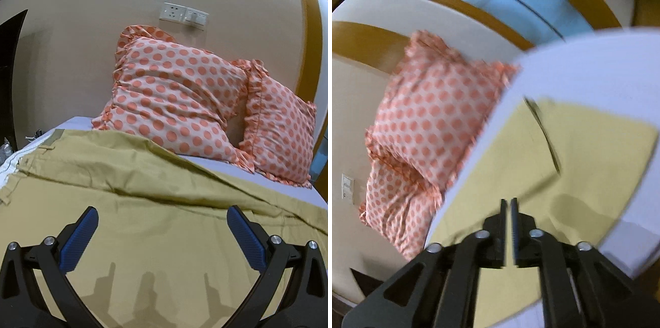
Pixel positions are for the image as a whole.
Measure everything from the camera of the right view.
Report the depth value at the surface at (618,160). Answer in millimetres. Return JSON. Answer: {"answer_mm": 79}
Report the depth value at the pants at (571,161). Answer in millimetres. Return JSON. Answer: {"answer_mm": 114}
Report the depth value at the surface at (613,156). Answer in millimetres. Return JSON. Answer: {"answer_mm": 83}
